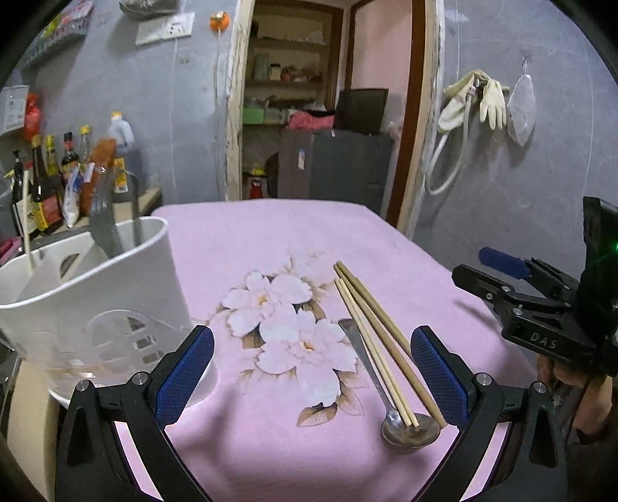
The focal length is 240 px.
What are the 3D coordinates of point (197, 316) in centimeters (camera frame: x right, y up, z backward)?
(-11.6, -5.7, -22.0)

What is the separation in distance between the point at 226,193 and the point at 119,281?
0.66 metres

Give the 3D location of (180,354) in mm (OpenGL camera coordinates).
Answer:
(-51, -37, -78)

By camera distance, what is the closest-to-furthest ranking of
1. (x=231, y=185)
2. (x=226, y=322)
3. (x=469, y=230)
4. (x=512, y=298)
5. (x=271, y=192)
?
(x=512, y=298) < (x=226, y=322) < (x=231, y=185) < (x=469, y=230) < (x=271, y=192)

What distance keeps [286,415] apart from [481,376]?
5.39 inches

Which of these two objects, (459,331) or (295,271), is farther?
(295,271)

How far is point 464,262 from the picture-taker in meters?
0.82

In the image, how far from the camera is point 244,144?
67.79 inches

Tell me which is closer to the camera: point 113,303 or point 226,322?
point 113,303

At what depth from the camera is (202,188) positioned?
25.17 inches

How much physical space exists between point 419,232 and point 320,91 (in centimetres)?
151.0

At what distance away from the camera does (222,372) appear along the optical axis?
17.3 centimetres

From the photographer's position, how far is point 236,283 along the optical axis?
26.8 centimetres

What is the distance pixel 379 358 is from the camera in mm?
198

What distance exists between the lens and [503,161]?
0.57 meters

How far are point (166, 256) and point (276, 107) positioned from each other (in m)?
1.93

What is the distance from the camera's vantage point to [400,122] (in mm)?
1040

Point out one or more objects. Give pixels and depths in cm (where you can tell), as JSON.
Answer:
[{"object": "pink flowered tablecloth", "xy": [270, 239], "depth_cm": 35.4}, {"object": "white utensil holder", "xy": [89, 278]}, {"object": "metal spoon", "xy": [410, 429], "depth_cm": 13.6}]
